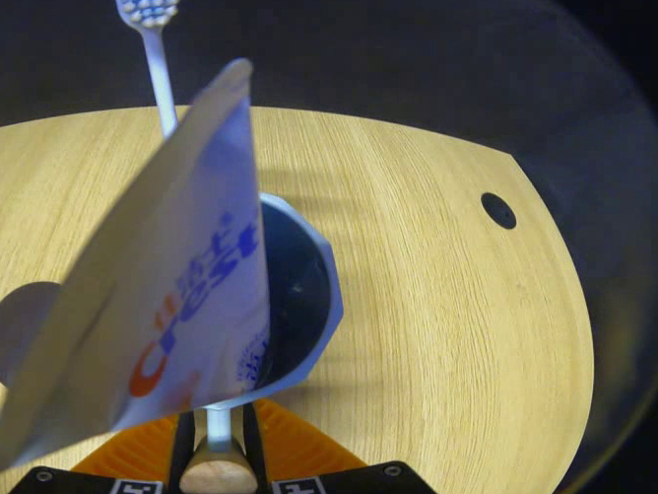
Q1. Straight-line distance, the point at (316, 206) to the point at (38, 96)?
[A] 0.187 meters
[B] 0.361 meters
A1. [B] 0.361 meters

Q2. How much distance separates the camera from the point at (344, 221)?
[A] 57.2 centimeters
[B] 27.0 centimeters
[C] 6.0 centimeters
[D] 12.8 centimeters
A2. [B] 27.0 centimeters

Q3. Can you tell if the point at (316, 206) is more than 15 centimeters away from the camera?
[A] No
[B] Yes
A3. [B] Yes

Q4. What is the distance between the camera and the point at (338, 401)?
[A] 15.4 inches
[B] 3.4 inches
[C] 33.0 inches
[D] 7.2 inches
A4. [D] 7.2 inches

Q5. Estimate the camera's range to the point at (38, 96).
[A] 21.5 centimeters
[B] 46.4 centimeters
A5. [A] 21.5 centimeters

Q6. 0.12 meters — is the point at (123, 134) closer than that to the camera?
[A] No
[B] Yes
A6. [A] No

